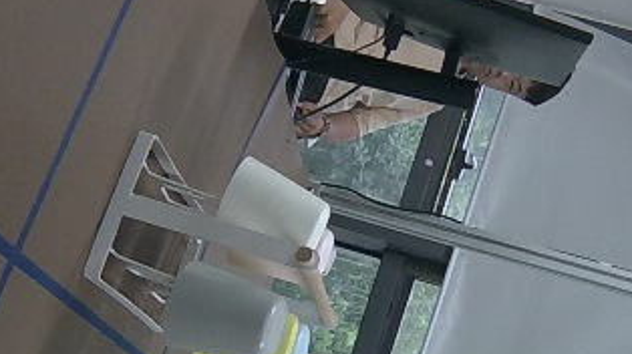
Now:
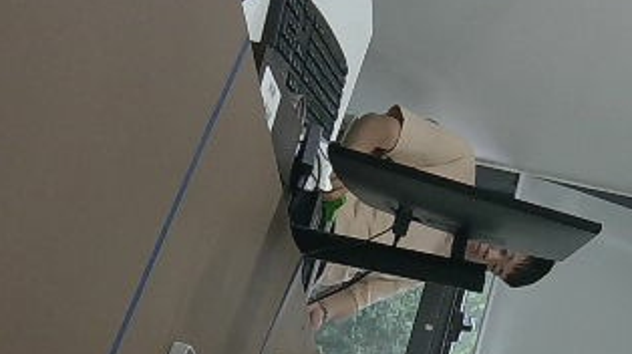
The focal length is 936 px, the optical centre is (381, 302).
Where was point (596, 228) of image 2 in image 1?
[590, 39]
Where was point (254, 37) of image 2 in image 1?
out of view
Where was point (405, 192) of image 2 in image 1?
out of view
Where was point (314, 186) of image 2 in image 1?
out of view
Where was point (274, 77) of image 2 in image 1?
out of view
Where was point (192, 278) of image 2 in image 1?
[158, 66]
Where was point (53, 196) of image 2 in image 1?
out of view
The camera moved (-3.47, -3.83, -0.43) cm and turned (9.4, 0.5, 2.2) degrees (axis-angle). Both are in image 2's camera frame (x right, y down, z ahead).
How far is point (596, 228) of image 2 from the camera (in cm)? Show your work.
In image 1: (590, 39)
Lens distortion: small
Corrected for the turn = (590, 39) rotated by (-9.4, -0.5, -2.2) degrees = (568, 192)
Parallax in y = 192 - 228 = -36 px
Pixels from centre = 192 - 302 = -110 px
Depth = (focal length * move down - pixels from centre * move ahead) / parallax = (936 * (-3.83) - (-110) * (-0.43)) / (-36) = (-3584.88 - 47.3) / (-36) = -3632.18 / (-36) = 100.9 cm
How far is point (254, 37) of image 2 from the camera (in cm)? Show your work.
In image 1: out of view, so can't triangulate
Depth ~ 113.3 cm
